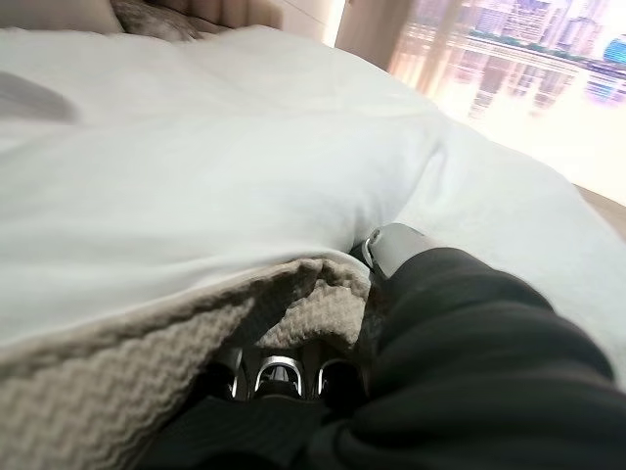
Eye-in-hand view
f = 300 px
the spot at pixel x=584, y=55 distance from the spot at pixel x=539, y=77 (feet):
0.8
the spot at pixel x=539, y=77 camera depth (feet):
6.9
distance from camera to the spot at pixel x=509, y=138 (feet):
7.8
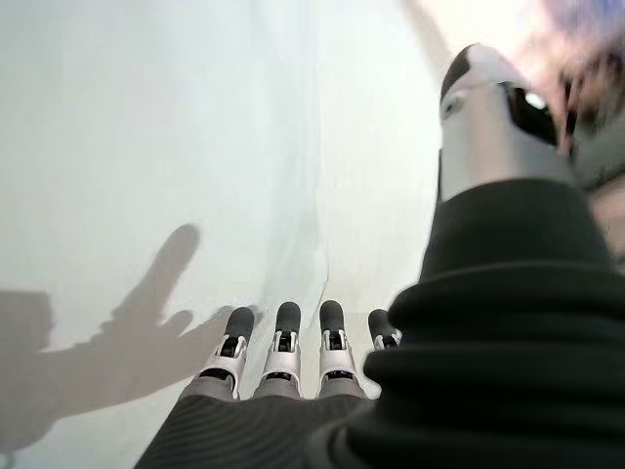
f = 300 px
the spot at pixel x=414, y=209 distance from the spot at pixel x=310, y=131 (feet):
0.4
the spot at pixel x=420, y=214 camera depth (feet):
1.0
distance from camera to the spot at pixel x=310, y=131 (feet):
0.8
